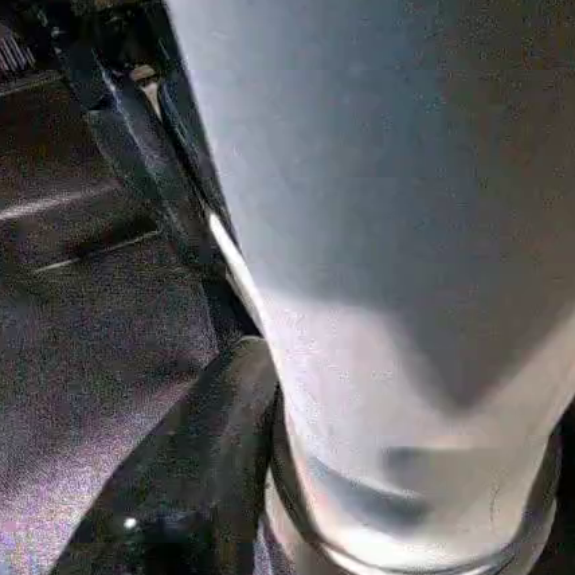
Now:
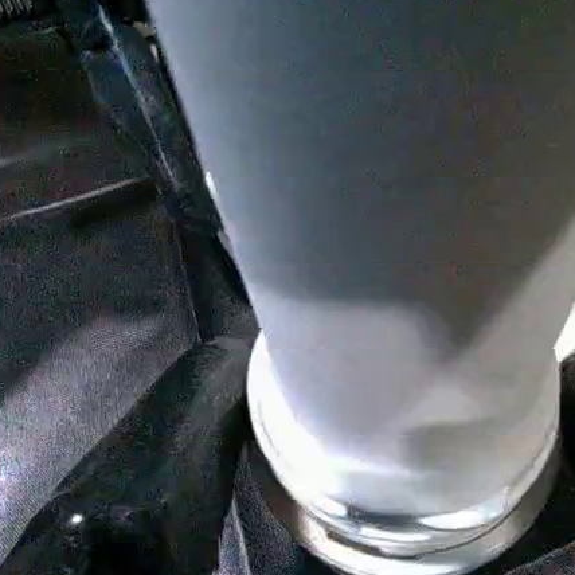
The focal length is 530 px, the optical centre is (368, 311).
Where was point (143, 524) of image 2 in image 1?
on the gripper
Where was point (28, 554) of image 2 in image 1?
on the gripper
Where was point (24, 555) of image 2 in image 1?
on the gripper
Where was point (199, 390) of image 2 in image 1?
on the gripper
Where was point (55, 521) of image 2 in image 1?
on the gripper
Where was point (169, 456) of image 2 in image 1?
on the gripper
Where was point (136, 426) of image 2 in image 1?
on the gripper
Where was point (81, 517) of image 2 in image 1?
on the gripper
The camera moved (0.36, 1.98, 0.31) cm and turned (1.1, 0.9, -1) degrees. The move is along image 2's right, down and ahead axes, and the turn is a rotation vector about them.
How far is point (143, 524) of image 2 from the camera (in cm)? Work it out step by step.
In image 1: it moves with the camera, so can't triangulate
Depth ≈ 5.8 cm
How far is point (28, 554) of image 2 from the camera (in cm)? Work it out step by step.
In image 1: it moves with the camera, so can't triangulate
Depth ≈ 5.4 cm
